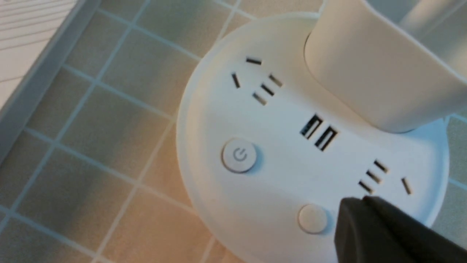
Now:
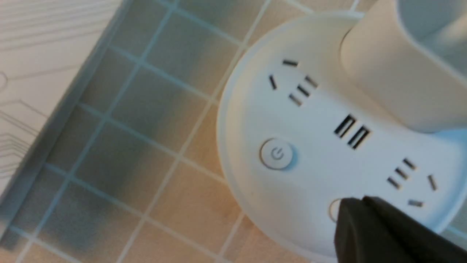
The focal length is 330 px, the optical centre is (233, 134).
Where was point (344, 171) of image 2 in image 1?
[315, 174]
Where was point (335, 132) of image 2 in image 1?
[302, 133]
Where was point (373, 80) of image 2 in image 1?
[334, 75]
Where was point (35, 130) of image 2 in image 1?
out of view
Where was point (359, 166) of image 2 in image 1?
[330, 168]
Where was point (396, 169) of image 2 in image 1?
[367, 172]
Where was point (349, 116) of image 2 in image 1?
[315, 116]
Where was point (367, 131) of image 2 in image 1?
[335, 132]
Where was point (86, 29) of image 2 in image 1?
[35, 36]
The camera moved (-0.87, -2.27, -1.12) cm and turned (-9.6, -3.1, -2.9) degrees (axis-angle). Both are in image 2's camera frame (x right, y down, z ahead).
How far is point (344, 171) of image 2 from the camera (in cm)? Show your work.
In image 1: (315, 174)
Lens distortion: small
Corrected for the turn = (315, 174) rotated by (9.6, 3.1, 2.9) degrees = (333, 123)
Disparity in y = 123 - 171 = -48 px
Pixels from centre = 123 - 134 = -11 px
Depth = (focal length * move down - pixels from centre * move ahead) / disparity = (330 * (-2.27) - (-11) * (-1.12)) / (-48) = (-749.1 - 12.32) / (-48) = -761.42 / (-48) = 15.9 cm
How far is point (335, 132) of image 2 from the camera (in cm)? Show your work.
In image 1: (302, 133)
Lens distortion: small
Corrected for the turn = (302, 133) rotated by (9.6, 3.1, 2.9) degrees = (323, 81)
Disparity in y = 81 - 132 = -51 px
Pixels from centre = 81 - 134 = -53 px
Depth = (focal length * move down - pixels from centre * move ahead) / disparity = (330 * (-2.27) - (-53) * (-1.12)) / (-51) = (-749.1 - 59.36) / (-51) = -808.46 / (-51) = 15.9 cm
